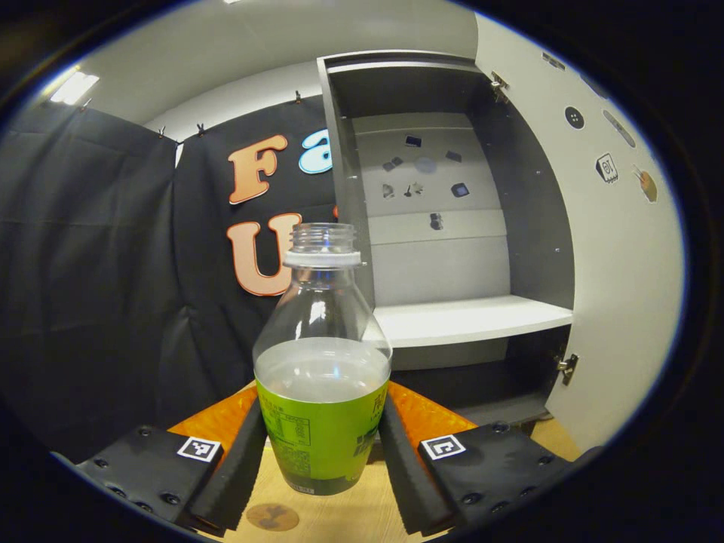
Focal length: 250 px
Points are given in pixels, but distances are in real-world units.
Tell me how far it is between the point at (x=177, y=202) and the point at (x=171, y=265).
0.341 metres
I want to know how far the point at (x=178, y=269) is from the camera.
0.800 metres
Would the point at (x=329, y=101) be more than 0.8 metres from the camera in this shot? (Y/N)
N
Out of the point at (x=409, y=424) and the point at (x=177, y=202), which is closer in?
the point at (x=409, y=424)
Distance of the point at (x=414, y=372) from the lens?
0.562 metres
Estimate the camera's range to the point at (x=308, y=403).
0.081 metres
